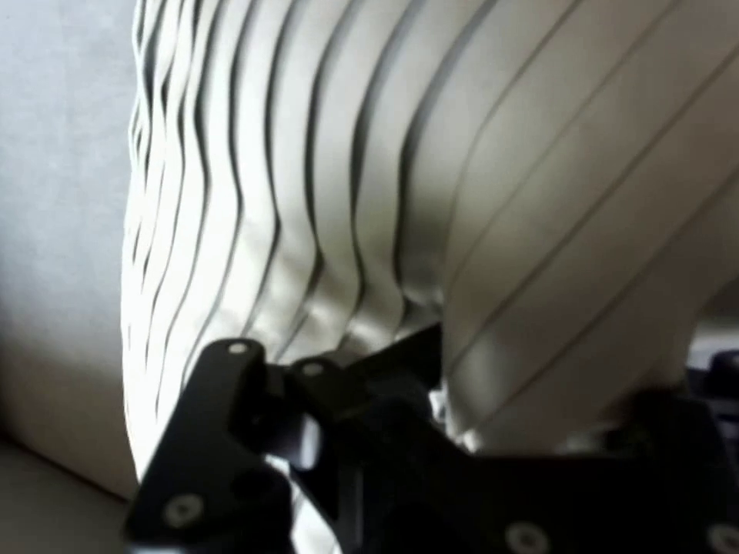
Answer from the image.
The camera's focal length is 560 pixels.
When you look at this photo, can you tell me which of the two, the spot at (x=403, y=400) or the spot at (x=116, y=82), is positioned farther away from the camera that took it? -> spot at (x=116, y=82)
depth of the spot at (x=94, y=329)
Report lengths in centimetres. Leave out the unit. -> 42.6
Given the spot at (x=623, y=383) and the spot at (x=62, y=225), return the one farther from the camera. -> spot at (x=62, y=225)
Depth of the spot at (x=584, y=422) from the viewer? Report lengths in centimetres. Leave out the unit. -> 12.2
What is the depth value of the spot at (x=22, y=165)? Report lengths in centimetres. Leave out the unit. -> 42.4
